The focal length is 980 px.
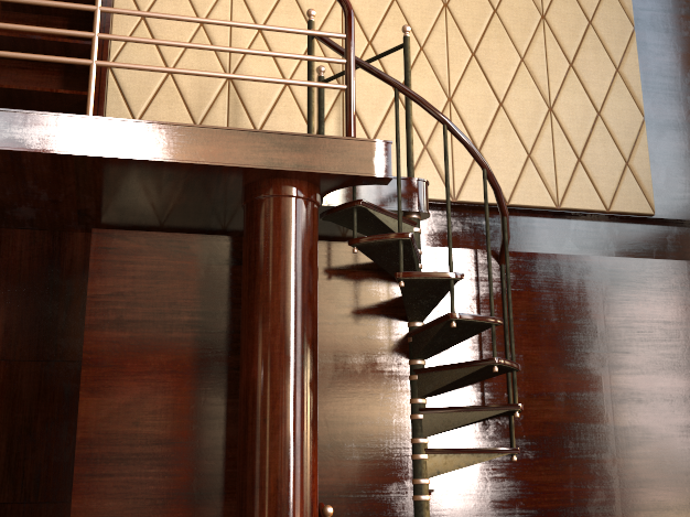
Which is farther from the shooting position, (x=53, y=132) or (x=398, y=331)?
(x=398, y=331)

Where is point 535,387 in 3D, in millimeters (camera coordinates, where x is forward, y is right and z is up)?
(4407, 857, -579)

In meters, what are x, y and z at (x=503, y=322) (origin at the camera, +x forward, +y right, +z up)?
(4.45, 0.72, -0.29)

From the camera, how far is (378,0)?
17.6 feet

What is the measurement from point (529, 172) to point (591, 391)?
1382 mm

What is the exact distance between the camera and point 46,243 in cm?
462

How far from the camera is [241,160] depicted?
384 cm

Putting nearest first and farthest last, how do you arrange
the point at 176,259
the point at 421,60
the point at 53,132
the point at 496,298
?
the point at 53,132 → the point at 176,259 → the point at 496,298 → the point at 421,60

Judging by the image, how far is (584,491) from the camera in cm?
434

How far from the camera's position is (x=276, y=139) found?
3897mm

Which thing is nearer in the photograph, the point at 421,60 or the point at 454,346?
the point at 454,346

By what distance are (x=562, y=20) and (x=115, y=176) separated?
2975 mm

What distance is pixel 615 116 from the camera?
555cm

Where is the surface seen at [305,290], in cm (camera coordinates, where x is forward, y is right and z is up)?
(389, -15, -12)

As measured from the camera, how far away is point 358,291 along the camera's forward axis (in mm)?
4329

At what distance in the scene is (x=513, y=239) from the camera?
5.30m

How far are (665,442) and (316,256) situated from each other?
187cm

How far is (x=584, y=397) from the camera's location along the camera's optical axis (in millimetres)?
4449

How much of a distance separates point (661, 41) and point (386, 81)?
2.42 meters

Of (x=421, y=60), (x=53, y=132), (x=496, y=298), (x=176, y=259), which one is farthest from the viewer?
(x=421, y=60)

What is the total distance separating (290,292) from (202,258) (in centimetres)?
54

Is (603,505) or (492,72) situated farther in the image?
(492,72)

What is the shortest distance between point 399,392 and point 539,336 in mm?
726
